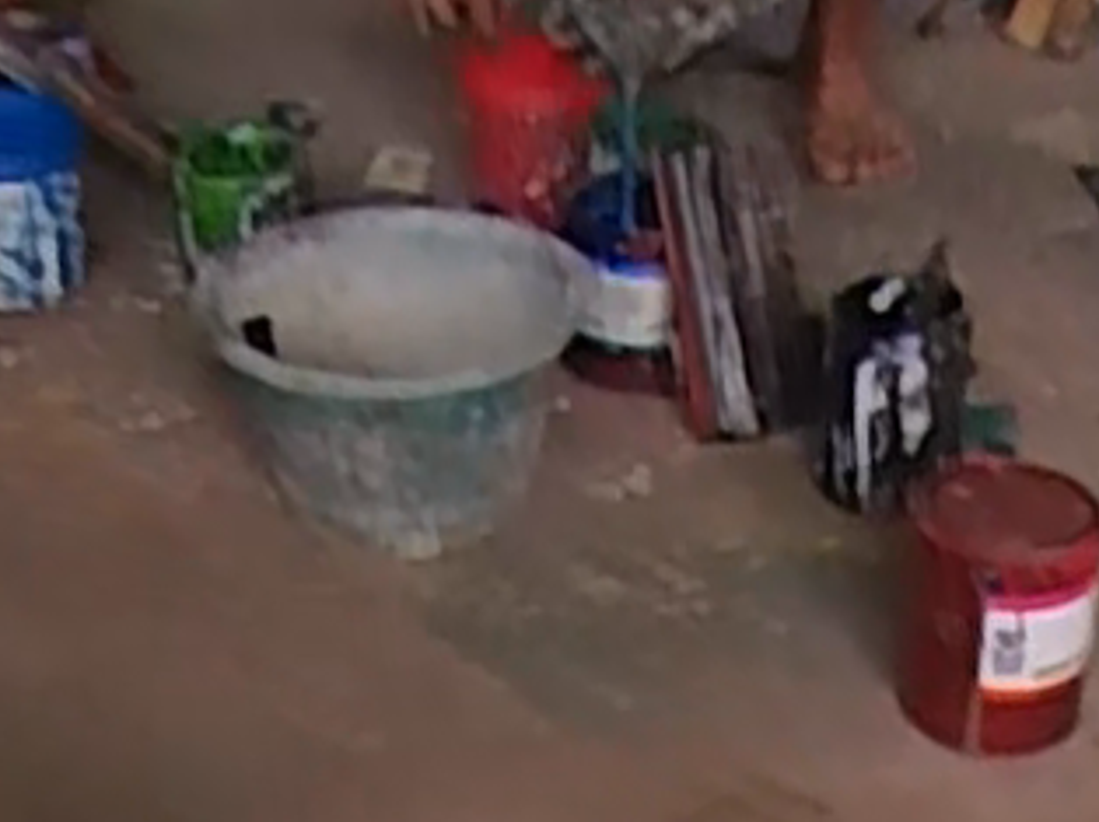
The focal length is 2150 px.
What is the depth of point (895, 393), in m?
1.405
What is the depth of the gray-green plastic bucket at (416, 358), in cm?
135.3
